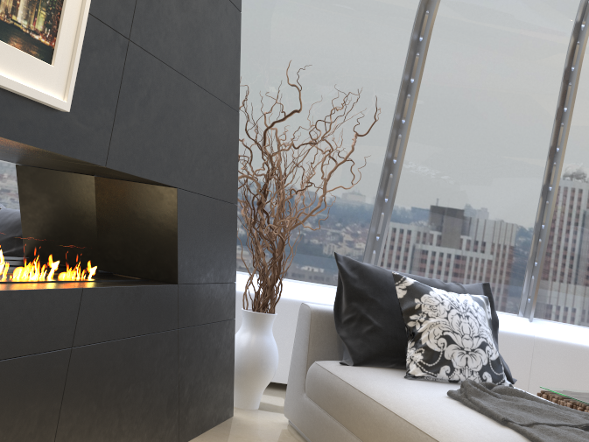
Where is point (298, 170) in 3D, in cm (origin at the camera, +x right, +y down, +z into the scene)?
(3, -37, 571)

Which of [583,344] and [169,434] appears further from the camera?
[583,344]

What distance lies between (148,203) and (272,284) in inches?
63.7

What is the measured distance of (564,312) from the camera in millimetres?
5947

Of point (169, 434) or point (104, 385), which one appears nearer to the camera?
point (104, 385)

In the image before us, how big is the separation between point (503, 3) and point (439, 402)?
10.7ft

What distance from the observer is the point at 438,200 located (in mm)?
5820

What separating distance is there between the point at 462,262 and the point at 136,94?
3.81 metres

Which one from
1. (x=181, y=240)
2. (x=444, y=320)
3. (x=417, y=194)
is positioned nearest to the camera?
(x=181, y=240)

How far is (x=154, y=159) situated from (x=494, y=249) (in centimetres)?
367

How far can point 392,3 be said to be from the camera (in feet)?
17.7

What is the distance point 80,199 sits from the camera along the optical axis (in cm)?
321

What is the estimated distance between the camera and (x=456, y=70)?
5557mm

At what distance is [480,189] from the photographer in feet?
19.1

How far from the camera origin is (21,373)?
2.32 m

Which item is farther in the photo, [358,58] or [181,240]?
[358,58]

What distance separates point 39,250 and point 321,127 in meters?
3.30

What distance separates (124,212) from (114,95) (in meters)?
0.83

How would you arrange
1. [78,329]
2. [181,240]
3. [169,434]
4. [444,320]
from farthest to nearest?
[444,320], [169,434], [181,240], [78,329]

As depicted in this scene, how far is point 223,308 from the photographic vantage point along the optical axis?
4.00 metres

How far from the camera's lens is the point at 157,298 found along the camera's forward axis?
3172 mm

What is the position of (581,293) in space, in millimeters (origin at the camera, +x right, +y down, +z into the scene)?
(2192, 556, 5860)

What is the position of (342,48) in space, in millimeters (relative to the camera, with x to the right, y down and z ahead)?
(344, -1233, 5486)
